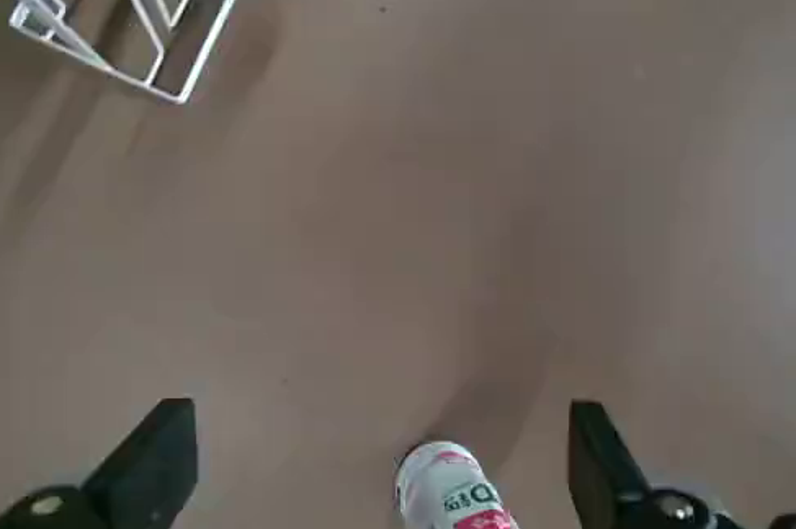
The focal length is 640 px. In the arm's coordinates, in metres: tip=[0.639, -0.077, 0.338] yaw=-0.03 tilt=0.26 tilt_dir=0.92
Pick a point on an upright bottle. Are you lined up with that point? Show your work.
Upright bottle: pixel (458, 521)
Spot straight below the gripper: (350, 308)
Error right in the picture ≈ 0.060 m
Error up in the picture ≈ -0.114 m
Picture right, in the arm's axes = (cos(yaw), sin(yaw)) = (cos(-0.03), sin(-0.03)) = (1.000, -0.030)
Picture up, in the arm's axes = (-sin(yaw), cos(yaw)) = (0.030, 1.000)
Move = error right × picture right + error up × picture up = 0.060 × (1.000, -0.030) + (-0.114) × (0.030, 1.000) = (0.057, -0.116) m
New position = tip + move = (0.639, -0.077) + (0.057, -0.116) = (0.696, -0.193) m
Distance to move = √(0.057² + (-0.116)²) = 0.129 m
Lined up (within 0.02 m)? 0.129 ≥ 0.02, so no
